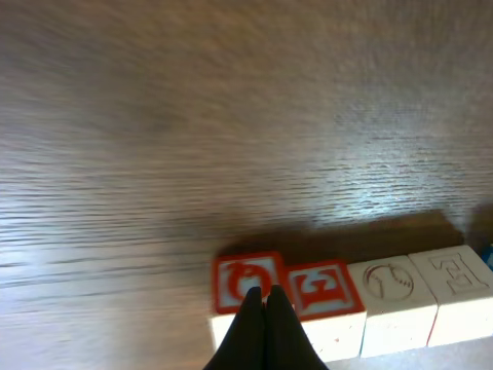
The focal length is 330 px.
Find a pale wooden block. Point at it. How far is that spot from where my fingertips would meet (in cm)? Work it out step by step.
Where the fingertips would meet: pixel (266, 303), depth: about 9.5 cm
Pale wooden block: pixel (469, 292), depth: about 13.2 cm
Ahead = object depth - fingertip depth = 13.2 - 9.5 = 3.7 cm
Right of the fingertips: about 8.1 cm
Down from the fingertips: about 0.9 cm
Distance = sqrt(ahead^2 + right^2 + down^2) = sqrt(3.7^2 + 8.1^2 + 0.9^2) = 9.0 cm
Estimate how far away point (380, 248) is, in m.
0.149
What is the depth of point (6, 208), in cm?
11.4
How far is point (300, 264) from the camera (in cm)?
14.2
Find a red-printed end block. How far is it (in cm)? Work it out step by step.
Pixel: (243, 271)
Edge pixels: (213, 286), (285, 277)
Apparent size = sqrt((285 - 213)^2 + (286 - 277)^2) = 73 px
Actual size: about 2.7 cm
Distance from the camera = focal length * actual size / apparent size = 330 * 2.7 / 73 = 12.2 cm
